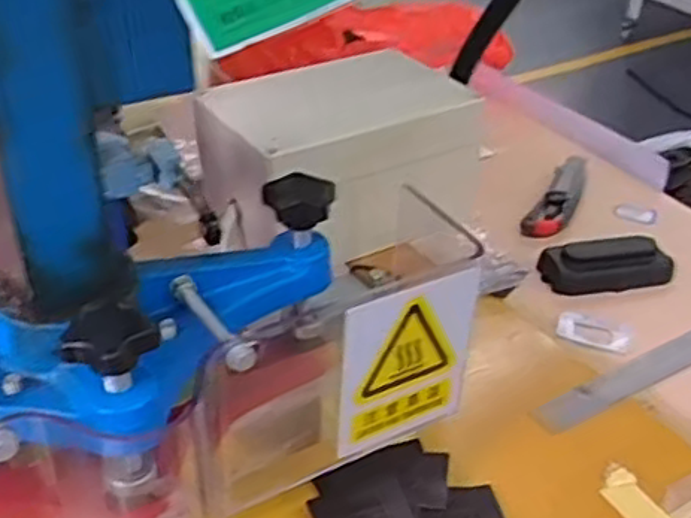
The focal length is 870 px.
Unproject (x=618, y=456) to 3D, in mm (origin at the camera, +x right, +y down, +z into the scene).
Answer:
(181, 131, 559)

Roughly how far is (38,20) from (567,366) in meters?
0.445

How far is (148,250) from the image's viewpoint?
2.430 ft

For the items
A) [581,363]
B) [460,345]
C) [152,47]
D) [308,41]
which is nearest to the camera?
[152,47]

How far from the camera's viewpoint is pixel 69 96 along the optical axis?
0.321 m

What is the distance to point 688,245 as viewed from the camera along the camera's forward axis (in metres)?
0.797

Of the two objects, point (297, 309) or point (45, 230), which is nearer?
point (45, 230)

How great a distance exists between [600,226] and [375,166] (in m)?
0.408

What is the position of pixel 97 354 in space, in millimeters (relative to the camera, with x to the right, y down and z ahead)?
(-92, 36, 325)

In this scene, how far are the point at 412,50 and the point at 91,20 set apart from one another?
0.643 m

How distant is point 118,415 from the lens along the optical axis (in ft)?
1.147

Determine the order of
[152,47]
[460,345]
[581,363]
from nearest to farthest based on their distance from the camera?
[152,47], [460,345], [581,363]

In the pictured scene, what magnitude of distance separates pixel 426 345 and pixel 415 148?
167mm

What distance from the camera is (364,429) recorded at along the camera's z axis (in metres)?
0.451

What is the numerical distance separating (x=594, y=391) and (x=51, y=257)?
40.7cm

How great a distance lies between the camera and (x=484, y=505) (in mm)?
504

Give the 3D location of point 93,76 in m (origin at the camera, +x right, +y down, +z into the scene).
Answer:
(-0.091, -0.065, 0.323)

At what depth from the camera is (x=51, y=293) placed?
1.144 feet

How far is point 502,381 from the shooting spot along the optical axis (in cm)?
61.2

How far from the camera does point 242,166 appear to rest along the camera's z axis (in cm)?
52.0

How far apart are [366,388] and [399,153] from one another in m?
0.184

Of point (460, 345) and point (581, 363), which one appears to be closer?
point (460, 345)

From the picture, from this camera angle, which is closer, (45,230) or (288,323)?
(45,230)
